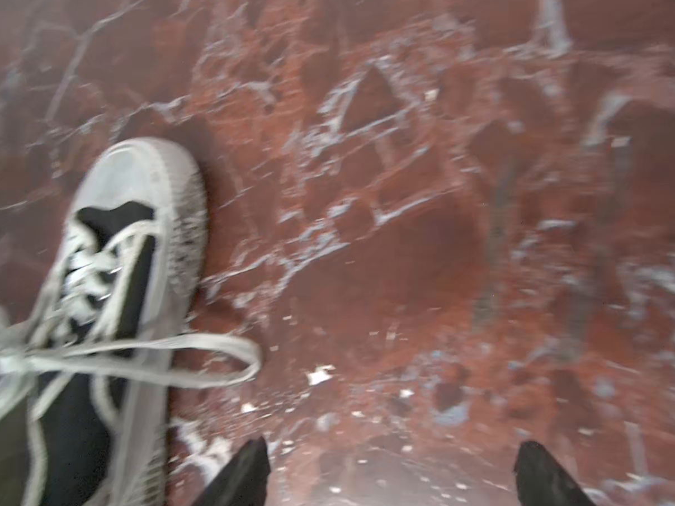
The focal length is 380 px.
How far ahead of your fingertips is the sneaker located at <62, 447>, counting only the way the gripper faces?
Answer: Looks like 0.064 meters.
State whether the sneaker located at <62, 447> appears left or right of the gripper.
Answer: Left, no doubt.
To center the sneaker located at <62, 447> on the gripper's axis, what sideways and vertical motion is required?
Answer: Move 0.159 meters left and 0.081 meters down.
